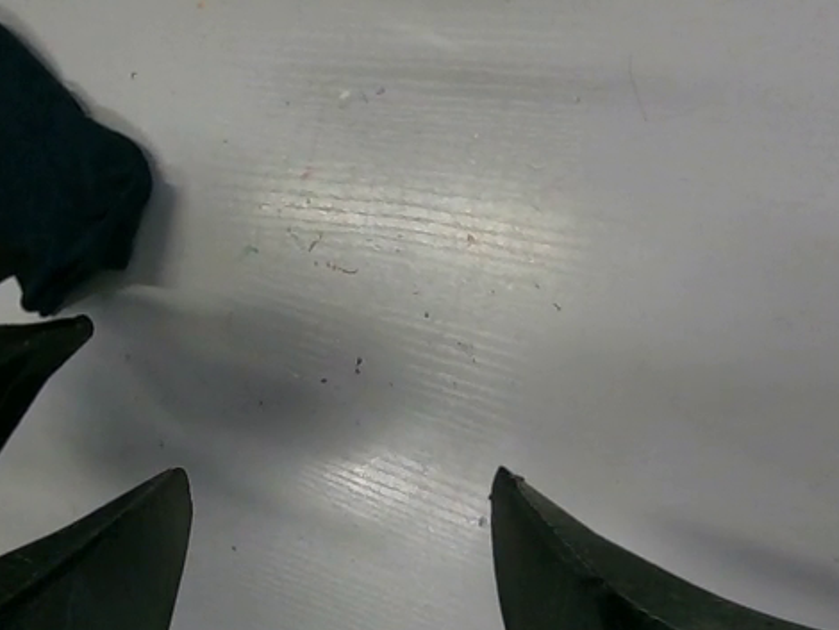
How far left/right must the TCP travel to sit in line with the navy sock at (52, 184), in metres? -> Best guess: 0.140 metres to the left.
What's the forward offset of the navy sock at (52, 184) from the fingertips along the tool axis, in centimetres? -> Something like 20.3 centimetres.
